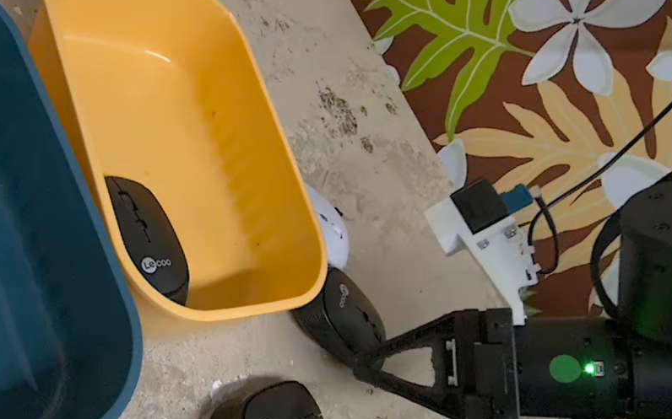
how far the spot at pixel 586,101 from the spot at pixel 230,403
Measure in centimeters. Don't use digits.
Fifty-six centimetres.

What's the distance to the spot at pixel 583,173 from the camera position? Measure in centimeters. Don't use digits.
Seventy-four centimetres.

Estimate the distance from the camera to the spot at pixel 206,397. Measure in centimeters. Don't use digits.
Thirty-four centimetres.

Who is nearer to the camera, the spot at pixel 586,101 or the spot at pixel 241,16?
The spot at pixel 241,16.

What's the distance from my viewpoint to the spot at pixel 207,13? Measure in centimeters. Don't use digits.
Forty-three centimetres.

